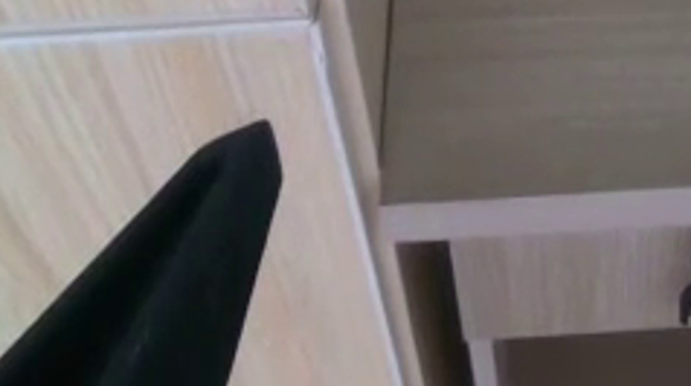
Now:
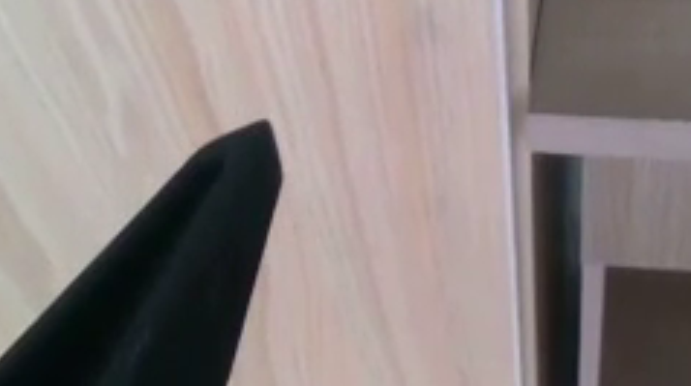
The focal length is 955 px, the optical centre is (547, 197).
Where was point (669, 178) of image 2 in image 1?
[543, 249]
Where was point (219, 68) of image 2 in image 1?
[27, 197]
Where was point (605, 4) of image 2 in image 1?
[455, 70]
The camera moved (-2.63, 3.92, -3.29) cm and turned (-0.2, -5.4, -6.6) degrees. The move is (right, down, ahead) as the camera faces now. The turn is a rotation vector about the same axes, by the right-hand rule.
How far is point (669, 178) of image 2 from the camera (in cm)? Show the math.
Match in image 1: (543, 249)
Lens distortion: small
Without the rotation = (543, 249) rotated by (0.2, 5.4, 6.6) degrees = (627, 250)
Parallax in y = 250 - 178 = 72 px
Pixels from centre = 250 - 197 = 53 px
Depth = (focal length * move down - pixels from centre * move ahead) / parallax = (955 * 3.92 - 53 * (-3.29)) / 72 = (3743.6 - (-174.37)) / 72 = 3917.97 / 72 = 54.4 cm
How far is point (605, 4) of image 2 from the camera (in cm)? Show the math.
Match in image 1: (455, 70)
Lens distortion: small
Without the rotation = (455, 70) rotated by (0.2, 5.4, 6.6) degrees = (560, 63)
Parallax in y = 63 - 4 = 59 px
Pixels from centre = 63 - 197 = -134 px
Depth = (focal length * move down - pixels from centre * move ahead) / parallax = (955 * 3.92 - (-134) * (-3.29)) / 59 = (3743.6 - 440.86) / 59 = 3302.74 / 59 = 56.0 cm
